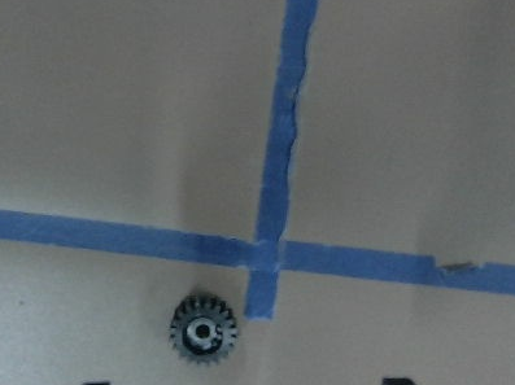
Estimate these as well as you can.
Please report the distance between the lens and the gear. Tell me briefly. Depth: 199 mm.
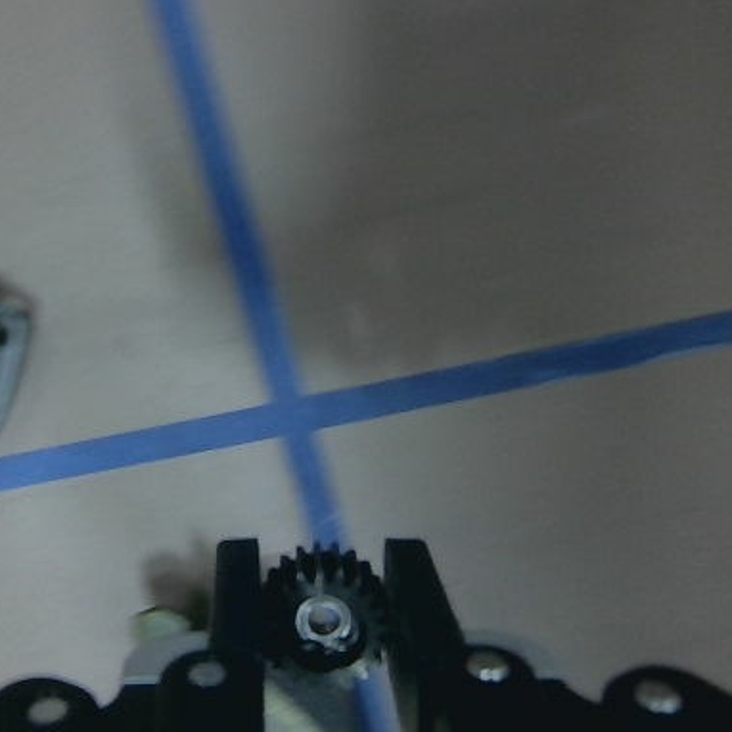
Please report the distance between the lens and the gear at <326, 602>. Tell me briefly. Depth: 142 mm.
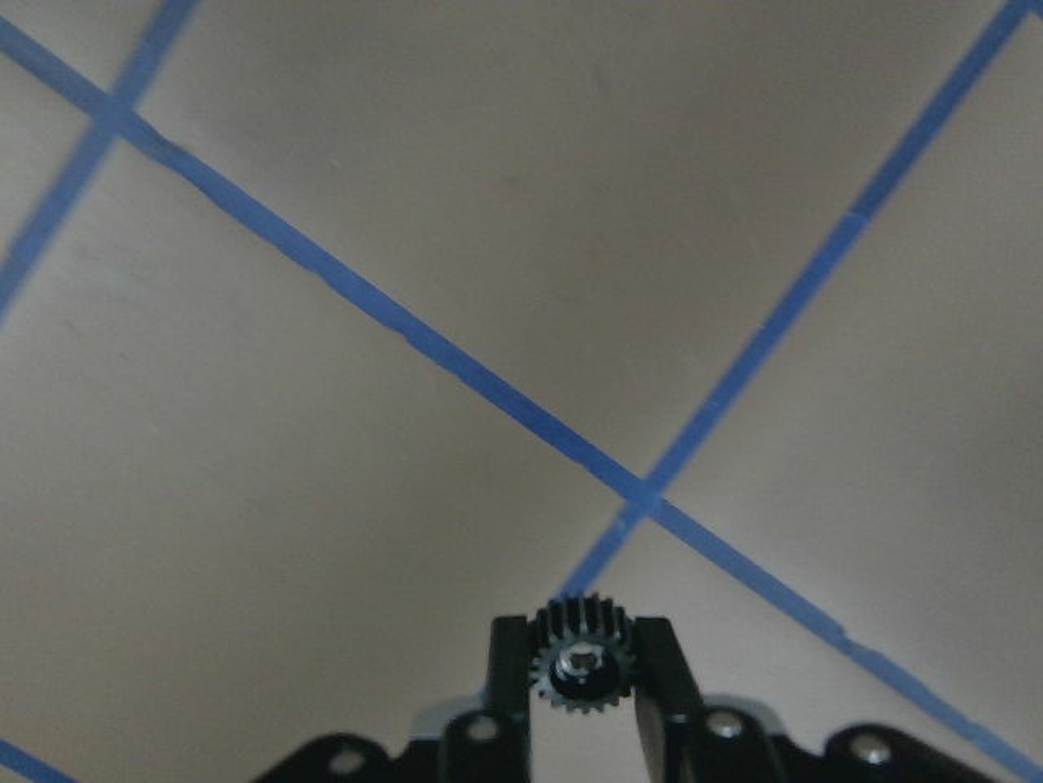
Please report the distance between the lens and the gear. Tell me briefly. Depth: 142 mm.
